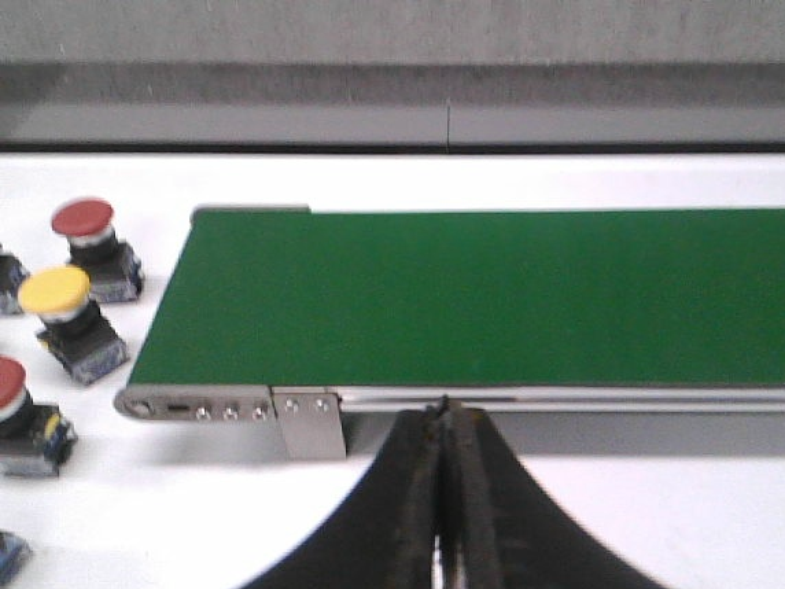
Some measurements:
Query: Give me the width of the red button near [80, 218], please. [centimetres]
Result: 4 cm
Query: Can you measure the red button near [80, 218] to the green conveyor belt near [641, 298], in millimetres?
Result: 353 mm
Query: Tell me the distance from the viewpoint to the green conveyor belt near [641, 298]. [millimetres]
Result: 393 mm
